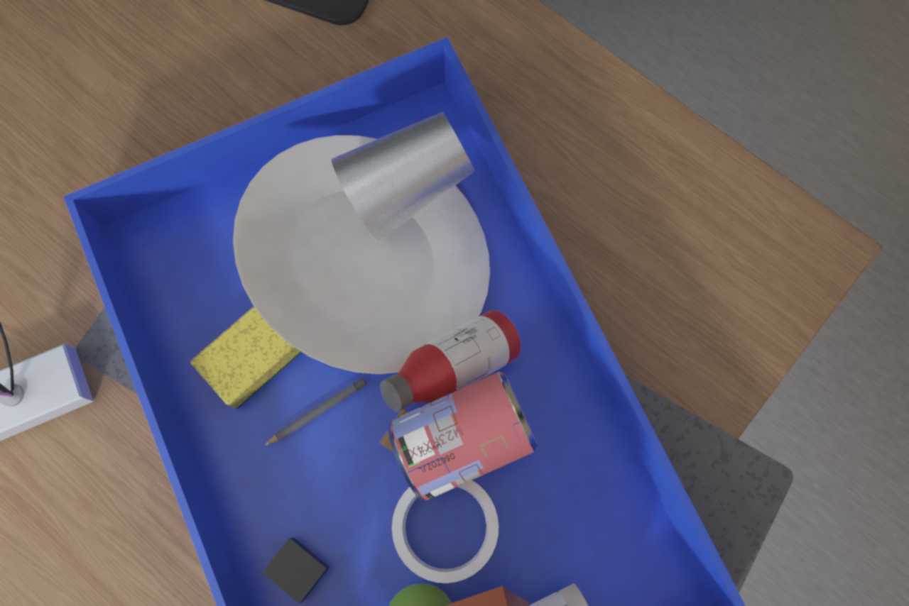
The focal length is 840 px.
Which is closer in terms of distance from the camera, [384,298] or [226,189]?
[384,298]

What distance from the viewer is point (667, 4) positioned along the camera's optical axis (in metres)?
1.71

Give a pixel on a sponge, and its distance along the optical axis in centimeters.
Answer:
(243,359), 78.8 centimeters

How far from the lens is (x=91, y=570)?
0.78 metres

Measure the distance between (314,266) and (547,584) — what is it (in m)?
0.37

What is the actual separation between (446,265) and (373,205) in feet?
0.39

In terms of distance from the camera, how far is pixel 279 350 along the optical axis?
0.79m

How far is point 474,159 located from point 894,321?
1050 millimetres

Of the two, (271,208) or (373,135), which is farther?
(373,135)

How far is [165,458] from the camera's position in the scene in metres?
0.73

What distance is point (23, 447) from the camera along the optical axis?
806 mm

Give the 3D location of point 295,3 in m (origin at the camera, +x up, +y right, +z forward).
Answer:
(0.328, -0.175, 0.916)

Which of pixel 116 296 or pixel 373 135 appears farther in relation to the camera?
pixel 373 135

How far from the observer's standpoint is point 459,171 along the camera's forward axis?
0.77 metres

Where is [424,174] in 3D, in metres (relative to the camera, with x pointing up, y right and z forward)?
(0.116, -0.027, 0.756)

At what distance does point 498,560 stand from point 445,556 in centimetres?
5.0

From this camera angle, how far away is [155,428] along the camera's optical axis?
28.96 inches

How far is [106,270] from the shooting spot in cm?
79.7
